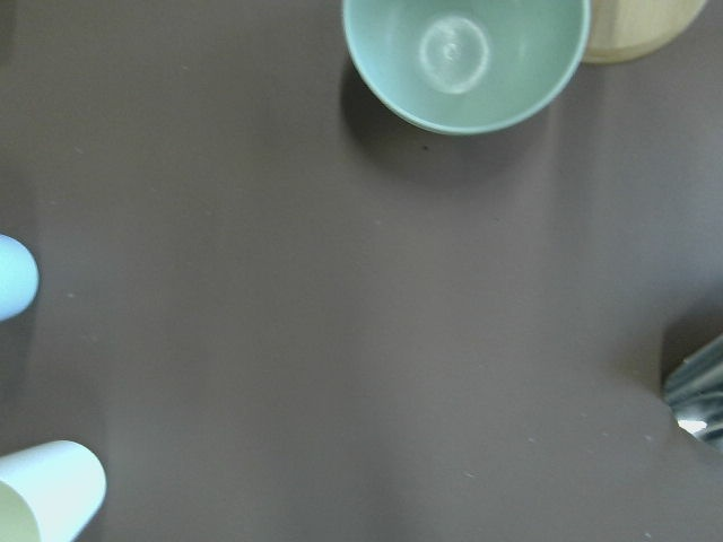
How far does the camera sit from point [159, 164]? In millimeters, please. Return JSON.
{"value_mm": 352}
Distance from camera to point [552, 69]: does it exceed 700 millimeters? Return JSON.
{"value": false}
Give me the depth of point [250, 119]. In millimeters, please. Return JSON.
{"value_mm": 348}
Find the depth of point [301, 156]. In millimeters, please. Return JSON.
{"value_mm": 347}
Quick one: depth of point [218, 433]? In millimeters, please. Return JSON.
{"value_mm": 350}
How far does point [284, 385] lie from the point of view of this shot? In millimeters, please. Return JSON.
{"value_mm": 348}
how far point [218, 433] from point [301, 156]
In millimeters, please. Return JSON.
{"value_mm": 193}
